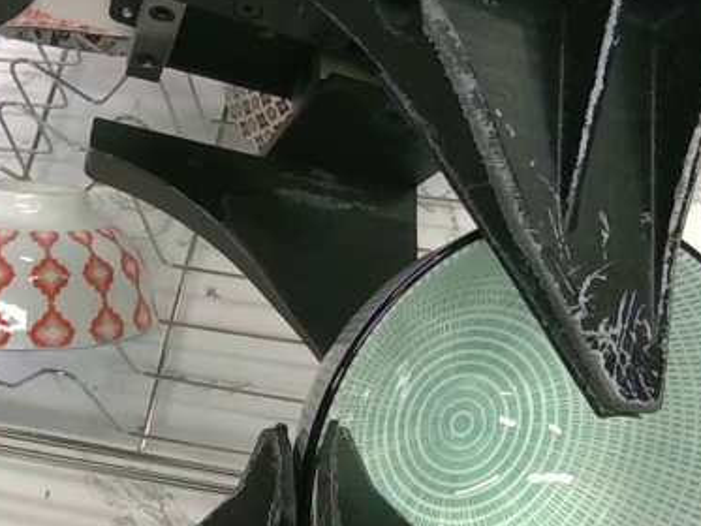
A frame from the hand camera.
end effector lateral offset to the red-patterned bowl located at (21, 269) (inches; use signs: + is right) = -4.5
approach-axis distance from the jaw tips to the red-patterned bowl located at (21, 269) (inches) = 5.0
